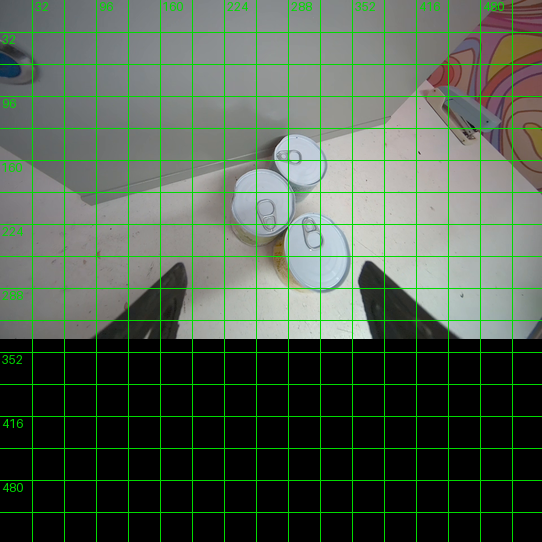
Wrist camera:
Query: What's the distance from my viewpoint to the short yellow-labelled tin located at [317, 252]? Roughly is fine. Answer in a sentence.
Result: It's 20 centimeters away.
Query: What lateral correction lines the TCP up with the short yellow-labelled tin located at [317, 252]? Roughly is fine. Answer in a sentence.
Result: It's 5 centimeters to the right.
